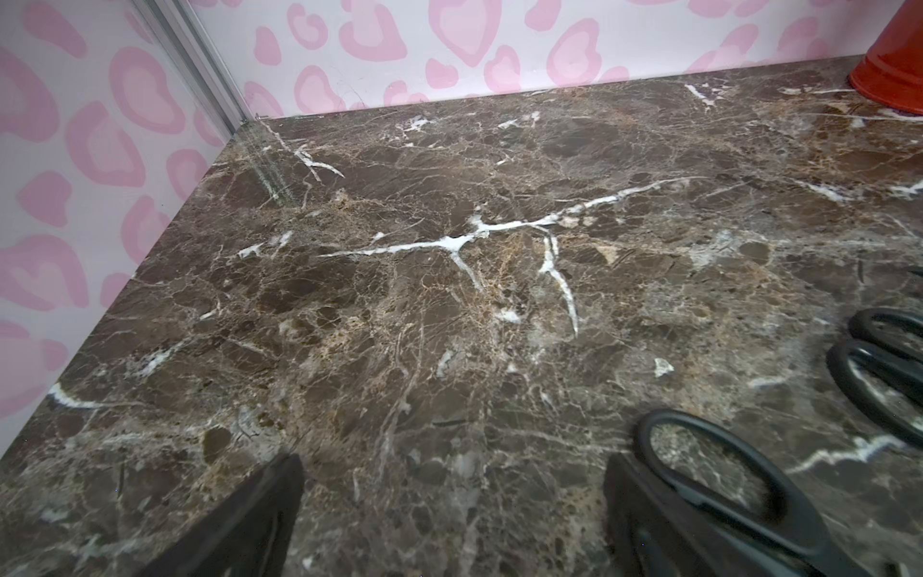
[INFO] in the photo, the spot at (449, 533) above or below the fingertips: below
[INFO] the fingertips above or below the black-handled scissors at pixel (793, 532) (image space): above
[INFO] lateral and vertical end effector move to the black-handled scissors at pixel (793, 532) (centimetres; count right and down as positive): 12.8, 4.3
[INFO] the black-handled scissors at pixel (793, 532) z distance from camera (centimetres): 12.1
